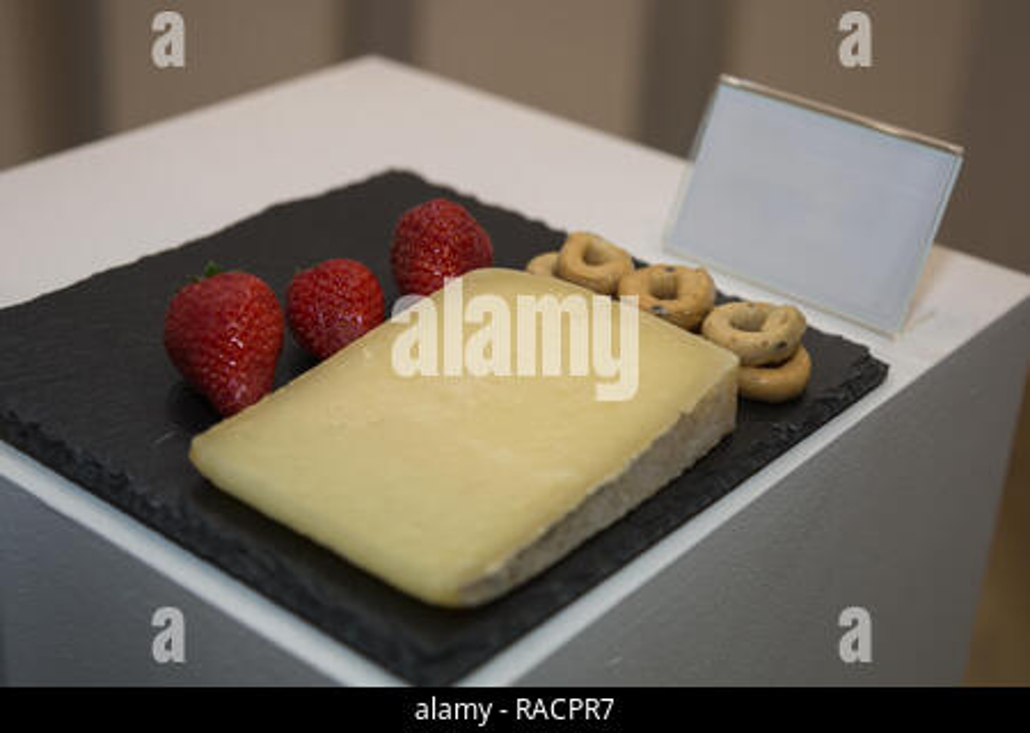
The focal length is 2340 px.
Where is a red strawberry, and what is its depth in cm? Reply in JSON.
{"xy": [225, 337], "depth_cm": 71.3}
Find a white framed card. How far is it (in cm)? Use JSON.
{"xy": [813, 202], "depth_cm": 83.6}
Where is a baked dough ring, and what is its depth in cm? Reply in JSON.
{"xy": [756, 330], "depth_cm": 77.1}
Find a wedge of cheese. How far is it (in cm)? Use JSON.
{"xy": [474, 440], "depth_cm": 68.2}
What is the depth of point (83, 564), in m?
0.706
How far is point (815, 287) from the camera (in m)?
0.836
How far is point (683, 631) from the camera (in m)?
0.713
